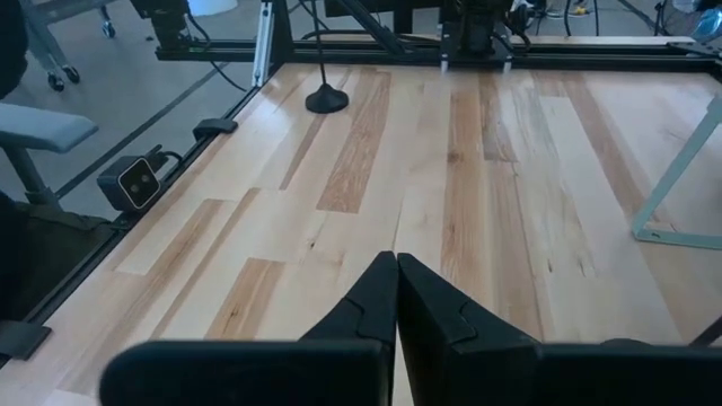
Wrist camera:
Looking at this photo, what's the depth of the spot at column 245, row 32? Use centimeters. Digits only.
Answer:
79
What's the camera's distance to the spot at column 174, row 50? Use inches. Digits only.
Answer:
28
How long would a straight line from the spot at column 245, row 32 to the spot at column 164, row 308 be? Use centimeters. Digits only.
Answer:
68
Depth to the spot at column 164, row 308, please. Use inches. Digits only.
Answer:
12
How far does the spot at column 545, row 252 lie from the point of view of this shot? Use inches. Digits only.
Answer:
13
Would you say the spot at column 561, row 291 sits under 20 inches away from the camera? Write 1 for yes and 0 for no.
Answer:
1
